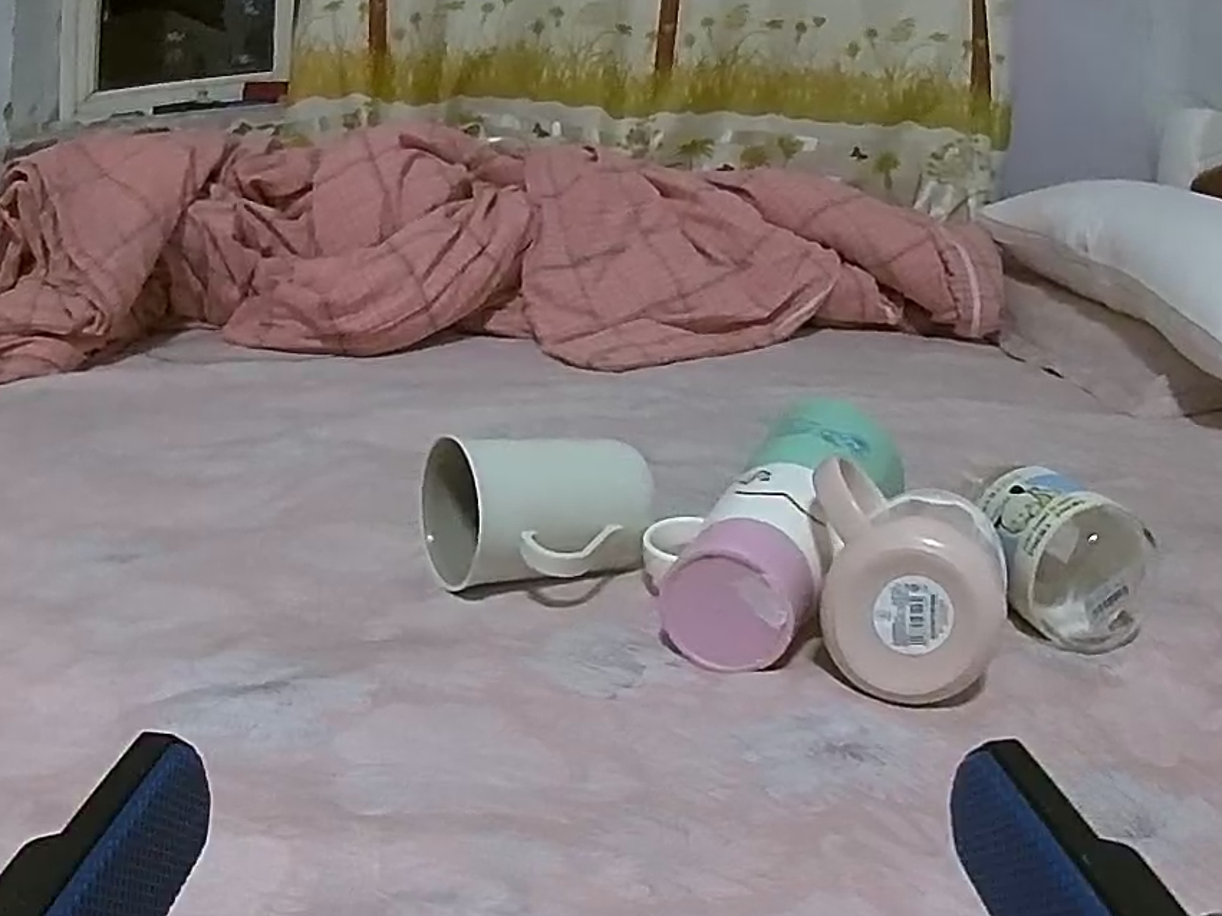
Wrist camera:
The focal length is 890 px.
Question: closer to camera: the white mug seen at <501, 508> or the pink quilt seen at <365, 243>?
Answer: The white mug is in front.

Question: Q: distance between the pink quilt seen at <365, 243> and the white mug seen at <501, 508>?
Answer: My estimate is 29 in.

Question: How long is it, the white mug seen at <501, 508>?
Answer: Estimated 5 in.

